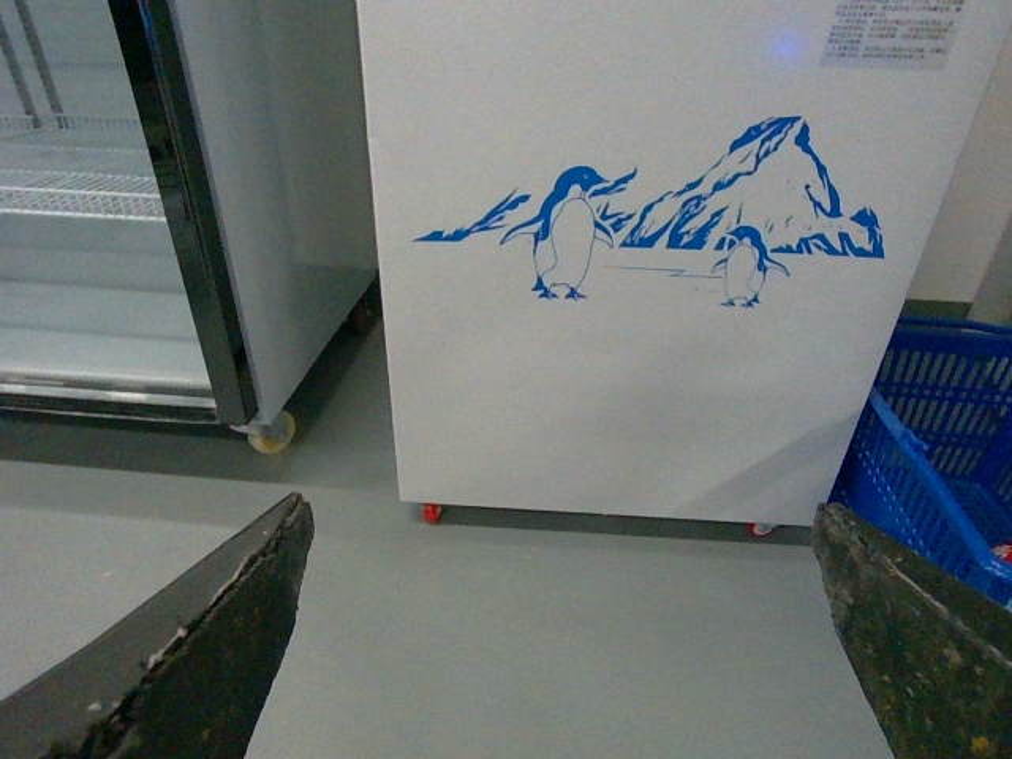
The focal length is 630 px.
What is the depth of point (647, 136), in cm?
53.2
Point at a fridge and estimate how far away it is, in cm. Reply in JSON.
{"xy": [655, 212], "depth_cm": 56.7}
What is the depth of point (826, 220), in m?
0.558
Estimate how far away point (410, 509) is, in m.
0.798
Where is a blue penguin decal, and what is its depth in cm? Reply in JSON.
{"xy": [747, 261], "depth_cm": 58.3}
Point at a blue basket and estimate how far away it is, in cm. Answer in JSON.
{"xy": [925, 473], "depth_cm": 58.8}
